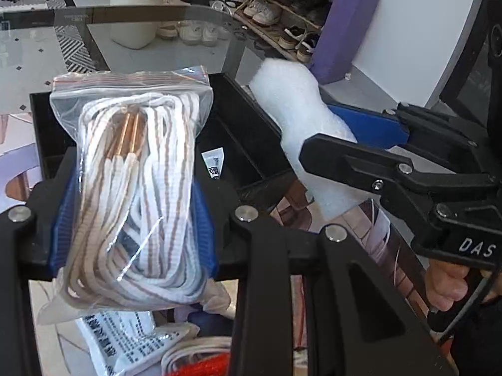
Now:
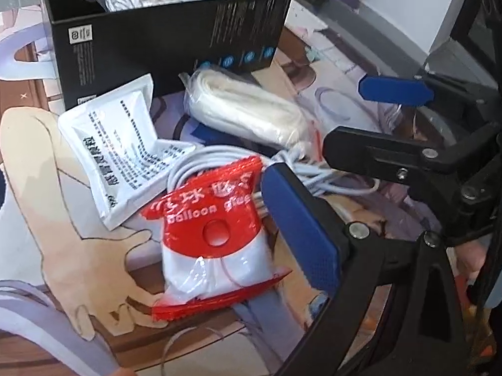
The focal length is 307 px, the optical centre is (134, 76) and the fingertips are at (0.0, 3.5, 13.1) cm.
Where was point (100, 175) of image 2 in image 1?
[100, 348]
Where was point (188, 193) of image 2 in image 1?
out of view
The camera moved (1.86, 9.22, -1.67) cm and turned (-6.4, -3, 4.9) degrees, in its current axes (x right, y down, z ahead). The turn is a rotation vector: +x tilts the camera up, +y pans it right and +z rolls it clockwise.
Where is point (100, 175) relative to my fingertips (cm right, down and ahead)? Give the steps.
Match in image 1: (100, 348)
Lens distortion: too large to triangulate
Estimated depth ≈ 16.0 cm
Right of the camera ≈ -1.8 cm
Down from the camera ≈ 5.4 cm
Offset = (right, down, depth) − fingertips = (-1.8, 5.4, 16.0) − (0.0, 3.5, 13.1) = (-1.8, 1.9, 2.9) cm
Between the fingers? no
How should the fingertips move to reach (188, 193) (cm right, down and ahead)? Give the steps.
Match in image 1: out of view, so can't triangulate
Estimated depth ≈ 12.7 cm
Right of the camera ≈ 2.4 cm
Down from the camera ≈ 5.2 cm
Offset = (right, down, depth) − fingertips = (2.4, 5.2, 12.7) − (0.0, 3.5, 13.1) = (2.4, 1.7, -0.4) cm
Between the fingers? maybe
